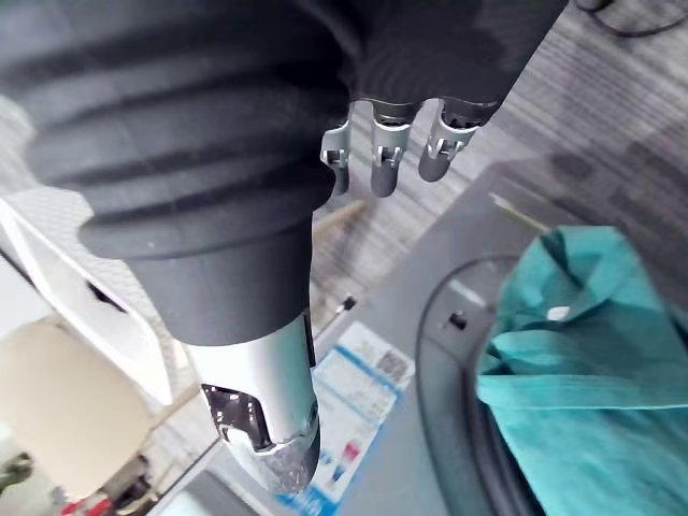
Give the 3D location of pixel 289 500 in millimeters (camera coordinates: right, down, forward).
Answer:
(-28, 139, 197)

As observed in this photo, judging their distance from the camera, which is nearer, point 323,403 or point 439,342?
point 323,403

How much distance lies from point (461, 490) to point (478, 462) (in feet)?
0.083

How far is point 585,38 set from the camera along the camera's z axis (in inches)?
18.58

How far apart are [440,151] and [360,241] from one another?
70.7 centimetres

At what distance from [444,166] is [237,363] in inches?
5.63

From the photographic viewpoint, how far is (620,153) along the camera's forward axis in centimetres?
51.6

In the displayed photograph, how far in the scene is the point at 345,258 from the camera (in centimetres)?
91.0

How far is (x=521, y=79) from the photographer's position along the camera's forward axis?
534 mm

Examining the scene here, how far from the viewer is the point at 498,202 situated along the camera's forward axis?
56.4 centimetres

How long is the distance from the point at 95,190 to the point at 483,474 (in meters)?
0.280

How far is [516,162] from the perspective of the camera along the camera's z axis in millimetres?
595

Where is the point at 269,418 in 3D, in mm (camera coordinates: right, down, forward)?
(-17, 37, 81)

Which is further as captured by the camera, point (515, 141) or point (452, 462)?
point (515, 141)

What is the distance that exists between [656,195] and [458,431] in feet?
1.834

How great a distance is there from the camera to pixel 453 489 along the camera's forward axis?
0.735ft

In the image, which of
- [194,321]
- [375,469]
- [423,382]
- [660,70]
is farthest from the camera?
[660,70]

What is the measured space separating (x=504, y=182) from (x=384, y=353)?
19.67 inches

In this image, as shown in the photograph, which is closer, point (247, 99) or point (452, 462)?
point (247, 99)

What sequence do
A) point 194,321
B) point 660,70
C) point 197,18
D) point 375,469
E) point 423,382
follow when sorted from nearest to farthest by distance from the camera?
point 197,18 → point 194,321 → point 375,469 → point 423,382 → point 660,70

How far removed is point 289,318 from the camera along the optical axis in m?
0.077

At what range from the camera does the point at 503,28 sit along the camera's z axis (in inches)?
2.75

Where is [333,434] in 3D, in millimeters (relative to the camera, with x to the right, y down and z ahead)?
(-2, 114, 226)
